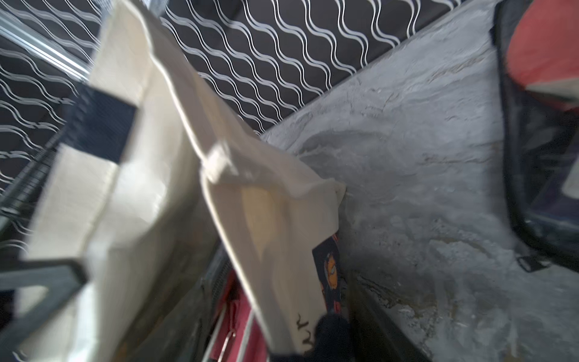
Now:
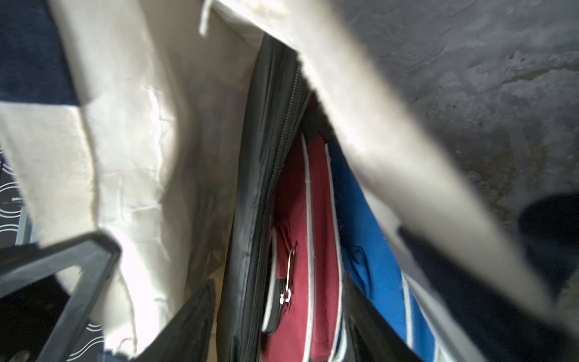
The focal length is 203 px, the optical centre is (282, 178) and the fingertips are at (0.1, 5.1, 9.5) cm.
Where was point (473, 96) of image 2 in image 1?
[411, 241]
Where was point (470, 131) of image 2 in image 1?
[408, 269]
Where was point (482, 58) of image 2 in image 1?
[418, 214]
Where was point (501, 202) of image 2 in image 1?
[428, 343]
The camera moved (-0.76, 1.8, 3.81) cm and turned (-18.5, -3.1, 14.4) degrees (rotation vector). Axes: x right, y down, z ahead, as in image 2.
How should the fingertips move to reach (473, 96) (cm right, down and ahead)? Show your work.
Same point in image 1: (411, 241)
Lens distortion: small
Corrected for the turn = (411, 241) rotated by (18.5, 3.1, -14.4) degrees = (428, 140)
Parallax in x = 428 − 473 = -45 px
Pixels from centre = 428 − 282 = 146 px
Depth = (focal length × move right − pixels from centre × move ahead) ÷ parallax = (203 × (-0.76) − 146 × 3.81) ÷ (-45) = (-154.28 − 556.26) ÷ (-45) = -710.54 ÷ (-45) = 15.8 cm
Right of the camera ≈ 14.9 cm
Down from the camera ≈ -5.9 cm
Offset = (right, down, depth) − fingertips = (14.9, -5.9, 15.8) − (0.1, 5.1, 9.5) = (14.8, -11.0, 6.3) cm
Between the fingers? no
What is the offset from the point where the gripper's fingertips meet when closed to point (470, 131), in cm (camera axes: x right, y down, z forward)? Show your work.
Same point in image 1: (408, 269)
Lens distortion: small
Corrected for the turn = (408, 269) rotated by (18.5, 3.1, -14.4) degrees = (426, 167)
Parallax in x = 426 − 470 = -44 px
Pixels from centre = 426 − 282 = 144 px
Depth = (focal length × move right − pixels from centre × move ahead) ÷ parallax = (203 × (-0.76) − 144 × 3.81) ÷ (-44) = (-154.28 − 548.64) ÷ (-44) = -702.92 ÷ (-44) = 16.0 cm
Right of the camera ≈ 14.9 cm
Down from the camera ≈ -3.5 cm
Offset = (right, down, depth) − fingertips = (14.9, -3.5, 16.0) − (0.1, 5.1, 9.5) = (14.8, -8.6, 6.5) cm
Between the fingers? no
